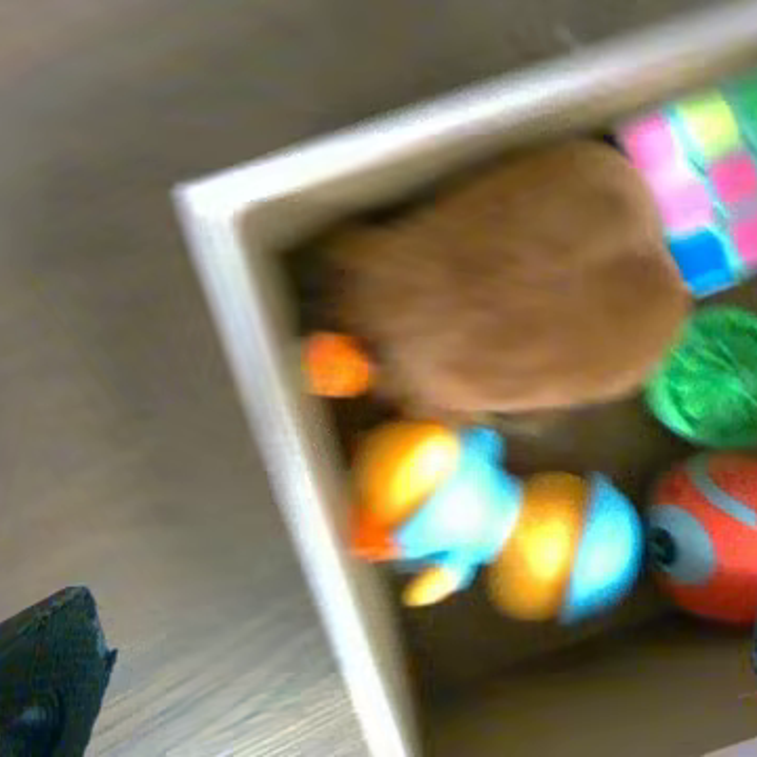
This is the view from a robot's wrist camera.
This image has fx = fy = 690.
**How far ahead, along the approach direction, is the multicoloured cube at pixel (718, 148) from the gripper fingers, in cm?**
Roughly 15.7cm.

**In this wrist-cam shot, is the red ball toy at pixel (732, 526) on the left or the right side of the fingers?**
Should be right.

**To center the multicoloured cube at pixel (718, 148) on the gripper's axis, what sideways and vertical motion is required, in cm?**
The gripper should go 9.0cm right and 4.3cm up.

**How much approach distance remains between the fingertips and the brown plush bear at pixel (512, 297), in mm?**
Around 112mm to go.

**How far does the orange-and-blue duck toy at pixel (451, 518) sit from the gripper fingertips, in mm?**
About 124mm.

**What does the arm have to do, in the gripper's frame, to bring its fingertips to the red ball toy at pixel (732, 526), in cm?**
The gripper should go 10.1cm right, 7.5cm down and 11.7cm forward.

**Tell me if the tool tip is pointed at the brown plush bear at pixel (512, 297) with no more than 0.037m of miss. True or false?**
True

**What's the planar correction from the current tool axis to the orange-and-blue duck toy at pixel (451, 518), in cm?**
Go 0.5cm right and 6.4cm down.

